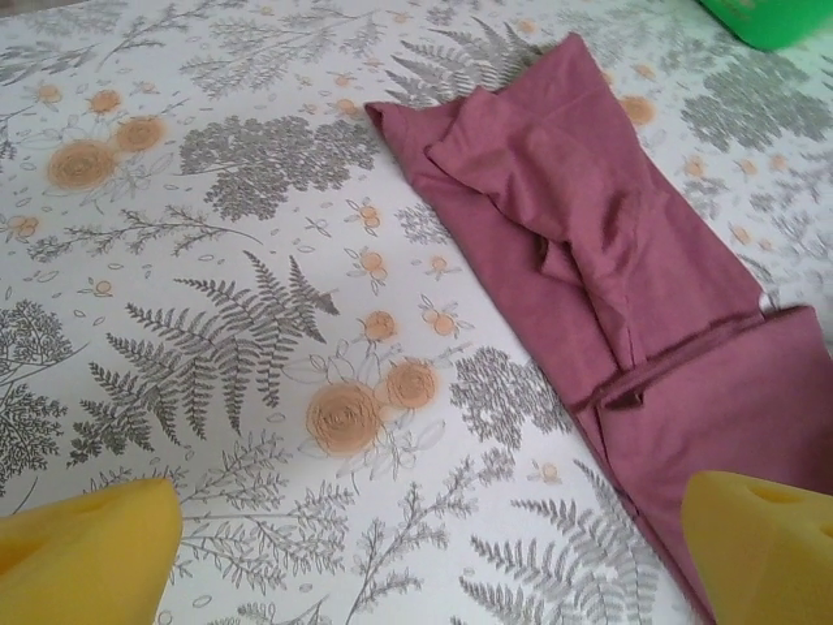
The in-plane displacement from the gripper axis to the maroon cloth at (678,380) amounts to 15.3 cm to the right and 9.7 cm down.
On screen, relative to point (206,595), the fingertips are higher.
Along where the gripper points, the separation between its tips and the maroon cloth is 18.6 cm.
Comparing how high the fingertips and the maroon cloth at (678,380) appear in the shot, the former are lower.
